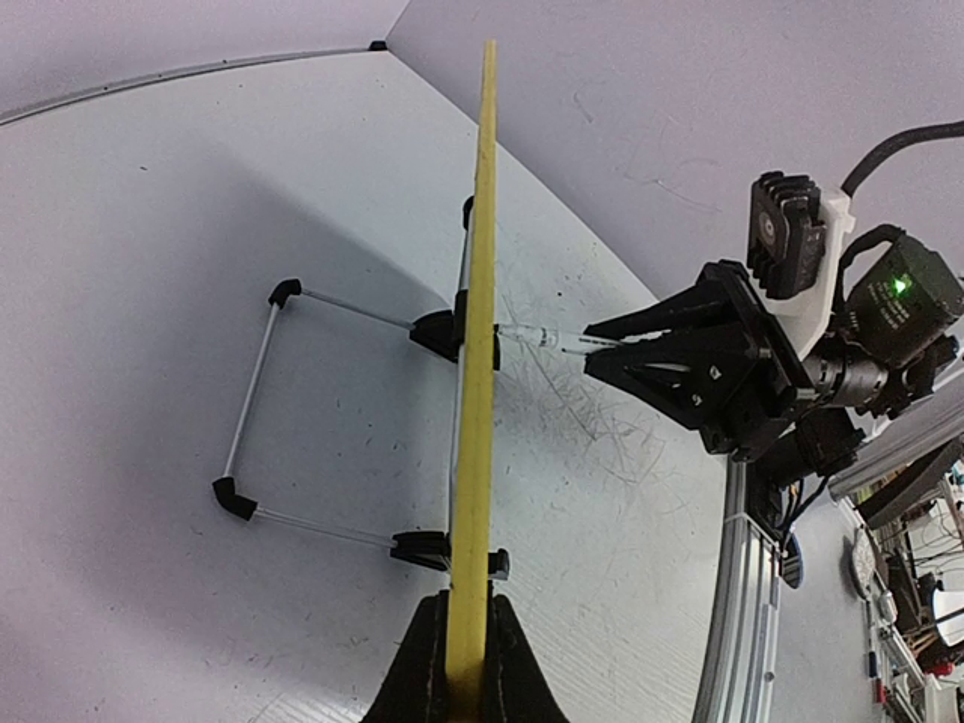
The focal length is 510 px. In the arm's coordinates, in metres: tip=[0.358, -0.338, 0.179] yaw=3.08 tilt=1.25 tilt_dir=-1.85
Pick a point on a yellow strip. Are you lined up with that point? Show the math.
Yellow strip: pixel (473, 482)
Going straight down, the gripper lands at: (271, 665)
Gap right in the picture ~ -0.013 m (measured in the arm's xy plane; from this camera angle, the point appears right of the landing spot)
Gap up in the picture ~ 0.017 m
Picture right, in the arm's axes = (cos(yaw), sin(yaw)) = (cos(3.08), sin(3.08)) = (-0.998, 0.062)
Picture up, in the arm's axes = (-sin(yaw), cos(yaw)) = (-0.062, -0.998)
Move = gap right * picture right + gap up * picture up = -0.013 * (-0.998, 0.062) + 0.017 * (-0.062, -0.998) = (0.012, -0.018) m
Goal = tip + move = (0.358, -0.338) + (0.012, -0.018) = (0.370, -0.356) m
Distance to move = sqrt(0.012**2 + (-0.018)**2) = 0.022 m
Lined up (within 0.02 m)? 0.022 >= 0.02, so no
